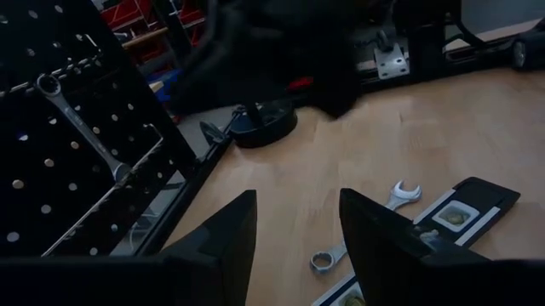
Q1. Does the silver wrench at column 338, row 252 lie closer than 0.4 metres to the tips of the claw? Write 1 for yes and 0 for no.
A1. 1

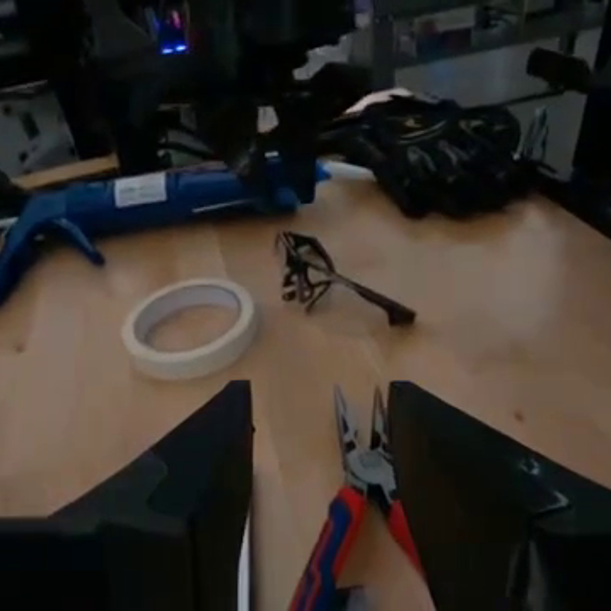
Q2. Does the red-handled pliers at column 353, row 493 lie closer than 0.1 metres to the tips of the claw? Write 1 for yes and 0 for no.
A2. 0

